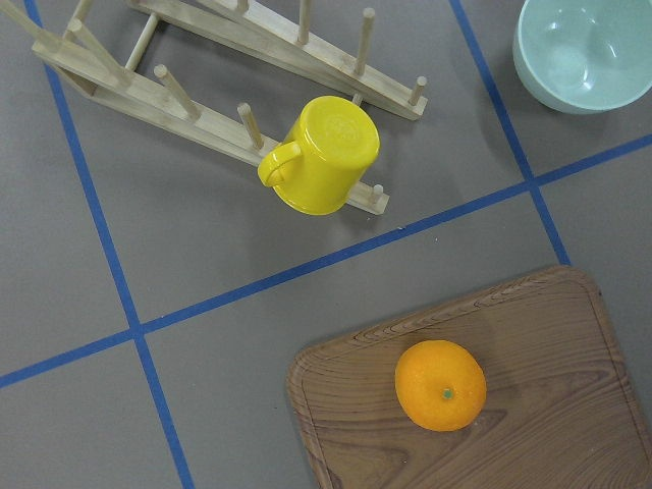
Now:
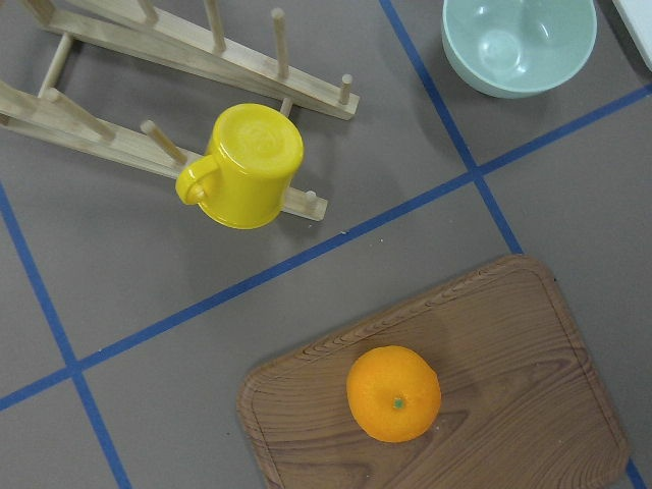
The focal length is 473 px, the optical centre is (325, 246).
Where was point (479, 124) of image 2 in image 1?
[539, 136]
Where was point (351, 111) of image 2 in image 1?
[419, 112]
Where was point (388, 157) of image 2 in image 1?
[449, 159]
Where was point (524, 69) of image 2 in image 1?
[588, 87]
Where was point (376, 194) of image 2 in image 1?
[435, 194]
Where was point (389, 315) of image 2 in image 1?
[439, 311]
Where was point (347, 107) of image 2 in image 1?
[416, 108]
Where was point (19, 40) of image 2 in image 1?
[109, 16]
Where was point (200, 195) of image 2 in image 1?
[278, 178]
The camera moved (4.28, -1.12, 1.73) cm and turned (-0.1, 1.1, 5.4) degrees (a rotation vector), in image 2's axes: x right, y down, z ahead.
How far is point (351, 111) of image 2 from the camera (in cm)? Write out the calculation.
Same point in image 1: (419, 112)
Lens distortion: small
Corrected for the turn = (419, 112) rotated by (0.1, -1.1, -5.4) degrees = (397, 104)
Parallax in x = 397 - 351 = 46 px
Pixels from centre = 397 - 325 = 72 px
Depth = (focal length · move right - pixels from centre · move ahead) / parallax = (473 · 4.28 - 72 · 1.73) / 46 = (2024.44 - 124.56) / 46 = 1899.88 / 46 = 41.3 cm
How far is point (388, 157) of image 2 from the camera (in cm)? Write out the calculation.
Same point in image 1: (449, 159)
Lens distortion: small
Corrected for the turn = (449, 159) rotated by (0.1, -1.1, -5.4) degrees = (431, 148)
Parallax in x = 431 - 388 = 43 px
Pixels from centre = 431 - 325 = 106 px
Depth = (focal length · move right - pixels from centre · move ahead) / parallax = (473 · 4.28 - 106 · 1.73) / 43 = (2024.44 - 183.38) / 43 = 1841.06 / 43 = 42.8 cm
